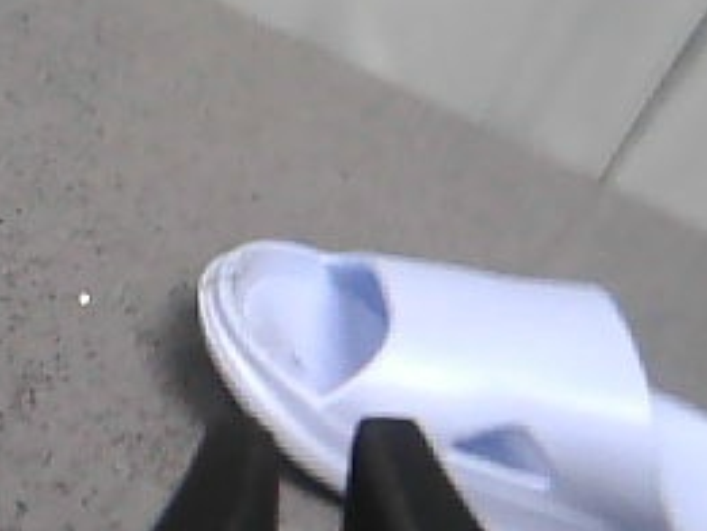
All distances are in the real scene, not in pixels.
Q1. how far is it the spot at column 228, row 4 to the spot at column 266, row 28
A1. About 2 cm

Q2. Need depth of the spot at column 637, row 36 from the camera.
A2. About 66 cm

Q3. In terms of distance to the camera, which is greater: the spot at column 602, row 274 or the spot at column 694, row 459?
A3. The spot at column 602, row 274

Q4. From the camera's viewpoint, is the spot at column 702, row 345 closer in than the spot at column 350, row 226? (Y/N)
A4. N

